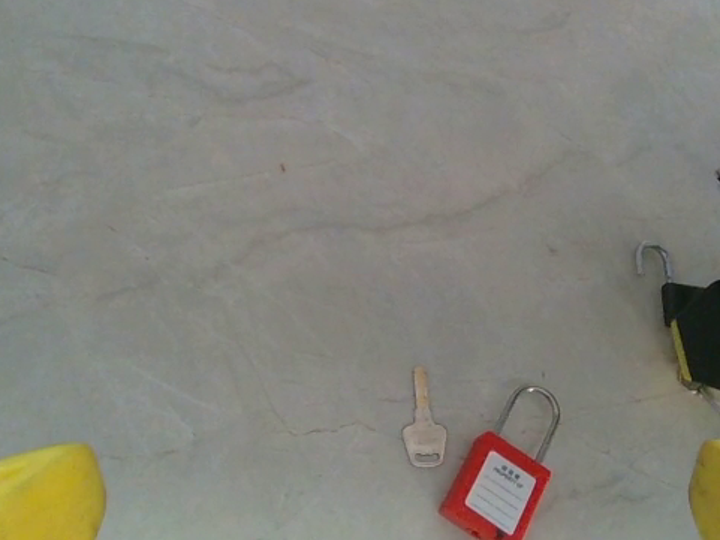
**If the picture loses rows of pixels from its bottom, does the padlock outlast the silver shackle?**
No

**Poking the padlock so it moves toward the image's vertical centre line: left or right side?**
Right

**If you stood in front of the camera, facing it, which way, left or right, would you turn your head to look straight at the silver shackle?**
Left

